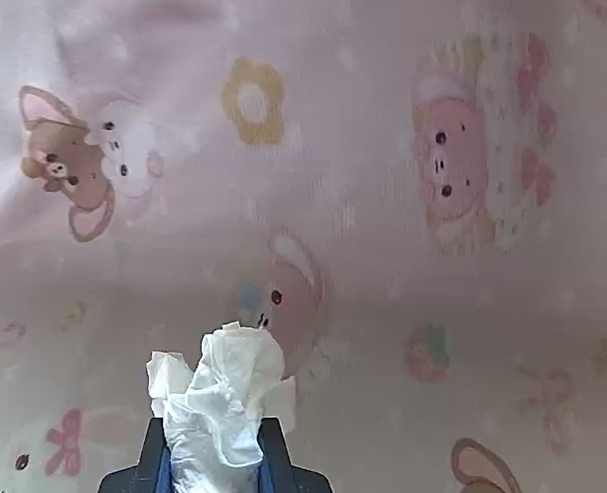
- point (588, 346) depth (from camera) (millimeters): 206
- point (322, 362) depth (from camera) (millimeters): 200
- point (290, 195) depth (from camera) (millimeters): 197
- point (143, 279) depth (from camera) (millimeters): 225
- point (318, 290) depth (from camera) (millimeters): 218
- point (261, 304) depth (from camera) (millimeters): 219
